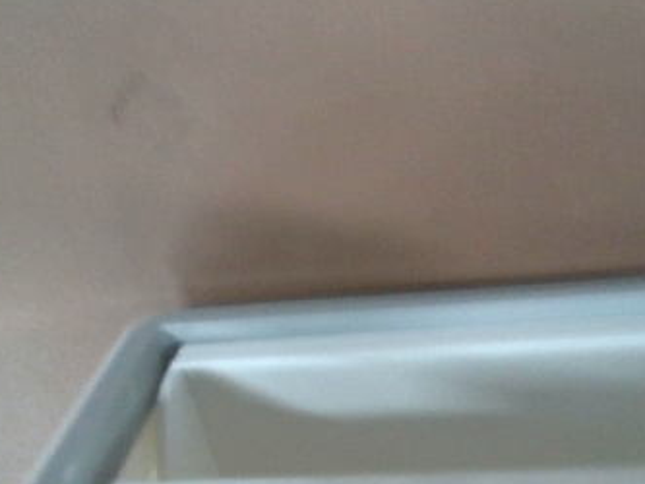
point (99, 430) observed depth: 22.8 centimetres
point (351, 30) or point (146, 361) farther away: Point (146, 361)
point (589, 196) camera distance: 23.2 centimetres
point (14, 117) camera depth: 25.5 centimetres
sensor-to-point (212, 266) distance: 26.9 centimetres
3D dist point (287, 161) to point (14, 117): 9.3 centimetres
